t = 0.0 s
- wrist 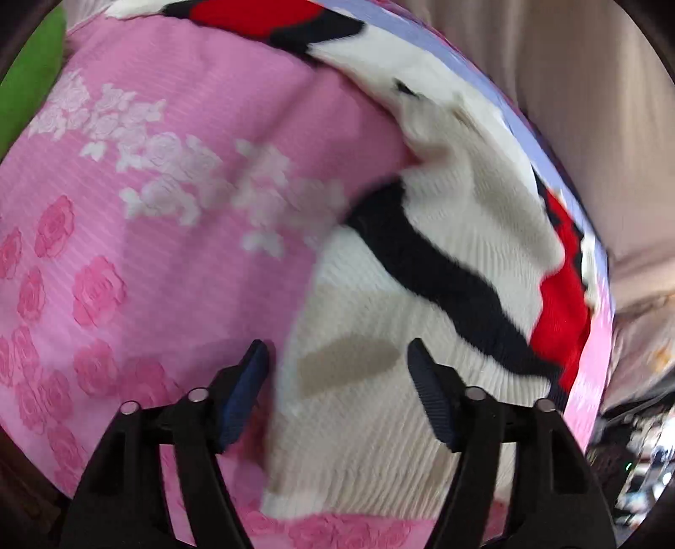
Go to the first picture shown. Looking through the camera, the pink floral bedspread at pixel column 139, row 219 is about 11.5 centimetres away.
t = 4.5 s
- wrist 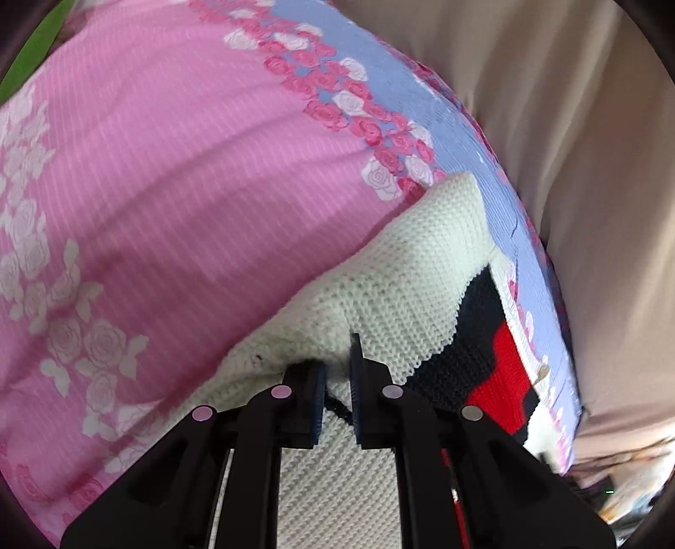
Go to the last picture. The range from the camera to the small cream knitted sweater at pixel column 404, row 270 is 13.4 centimetres.
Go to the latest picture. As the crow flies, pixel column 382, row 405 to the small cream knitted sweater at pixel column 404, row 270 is 7.8 centimetres.
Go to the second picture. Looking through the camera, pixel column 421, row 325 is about 13.9 centimetres away.
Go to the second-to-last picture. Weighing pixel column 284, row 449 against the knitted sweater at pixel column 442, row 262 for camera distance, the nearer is pixel column 284, row 449.
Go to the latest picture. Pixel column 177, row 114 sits 13.3 centimetres from the camera.
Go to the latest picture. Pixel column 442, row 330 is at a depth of 15.1 centimetres.
